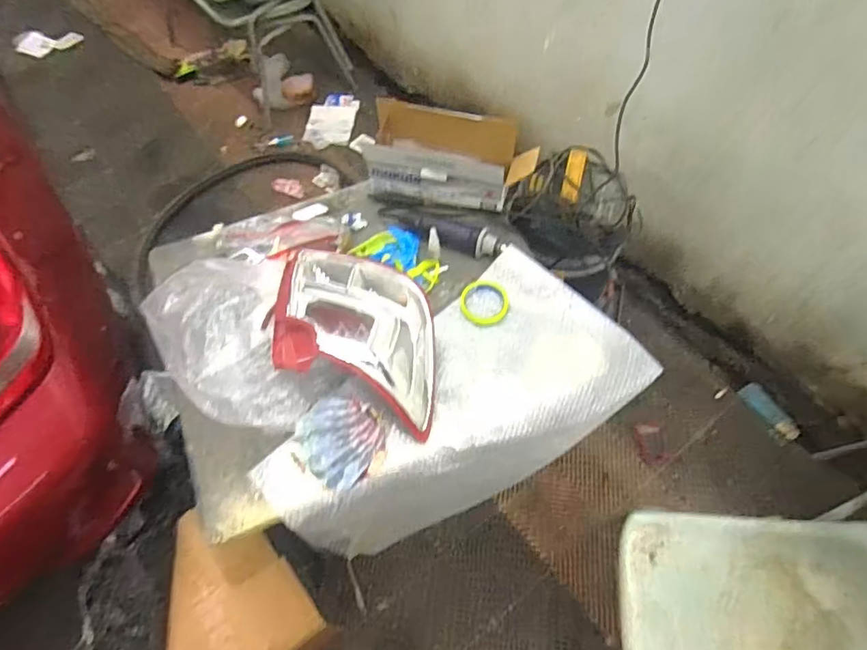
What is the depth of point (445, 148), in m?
1.12
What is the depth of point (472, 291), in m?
1.07
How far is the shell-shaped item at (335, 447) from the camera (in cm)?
92.8
